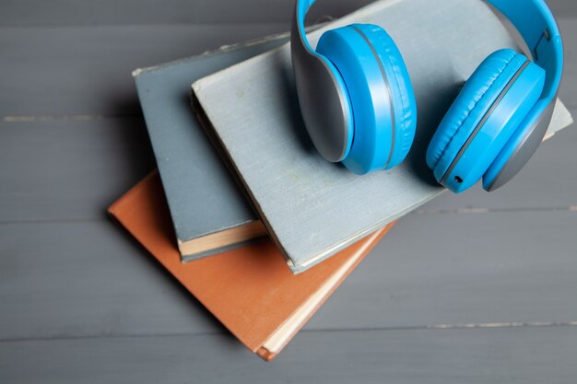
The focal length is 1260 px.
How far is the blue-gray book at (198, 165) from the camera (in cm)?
80.3
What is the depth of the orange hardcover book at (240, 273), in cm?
81.8
